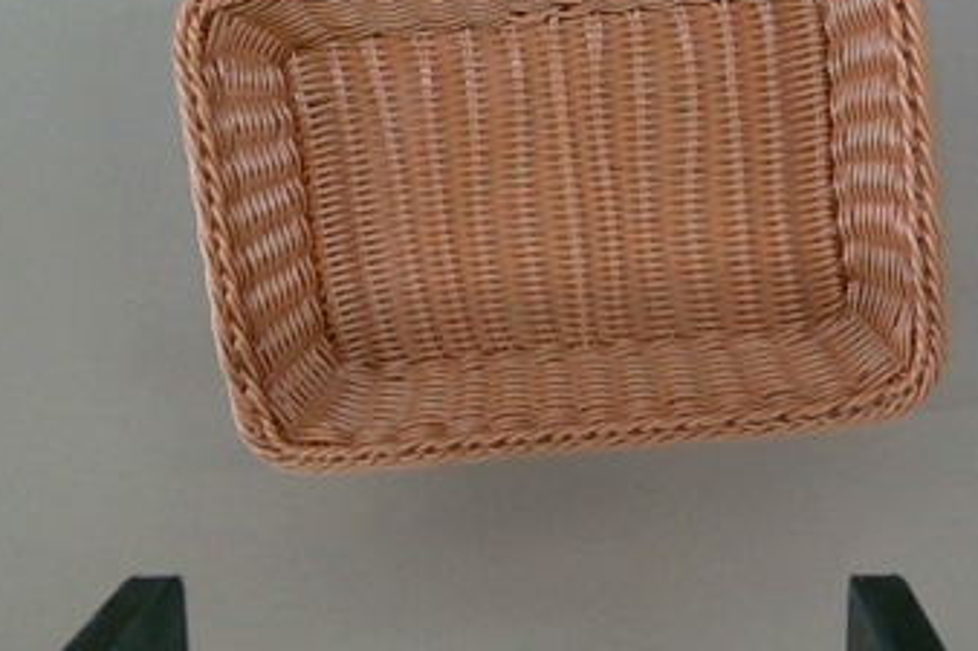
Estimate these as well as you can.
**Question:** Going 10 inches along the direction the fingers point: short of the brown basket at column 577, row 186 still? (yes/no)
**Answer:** yes

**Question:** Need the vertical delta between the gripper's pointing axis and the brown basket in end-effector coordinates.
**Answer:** up: 0.8 inches

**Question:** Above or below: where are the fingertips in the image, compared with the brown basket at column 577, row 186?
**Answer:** below

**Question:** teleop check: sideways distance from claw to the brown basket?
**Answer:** right: 0.1 inches

